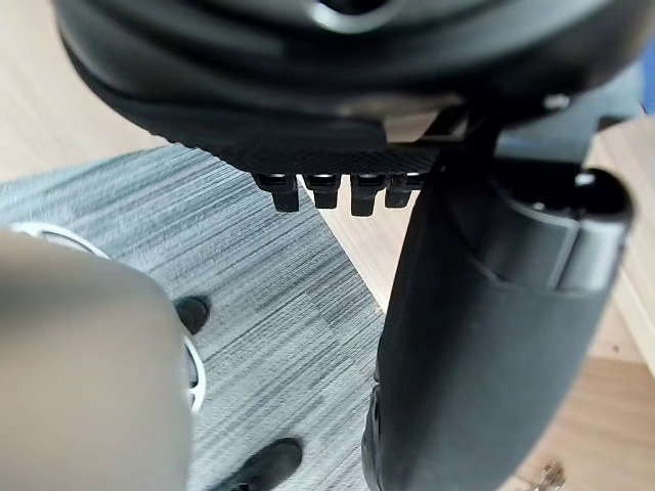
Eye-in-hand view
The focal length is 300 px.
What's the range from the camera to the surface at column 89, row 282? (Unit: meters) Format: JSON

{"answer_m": 0.153}

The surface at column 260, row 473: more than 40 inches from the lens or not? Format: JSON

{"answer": false}

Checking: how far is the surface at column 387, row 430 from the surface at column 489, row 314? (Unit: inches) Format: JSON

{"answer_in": 1.5}

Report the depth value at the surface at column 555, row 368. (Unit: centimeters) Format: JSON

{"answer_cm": 5.0}

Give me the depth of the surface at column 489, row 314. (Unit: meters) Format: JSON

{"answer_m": 0.047}

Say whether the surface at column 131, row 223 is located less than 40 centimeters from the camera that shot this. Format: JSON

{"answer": false}

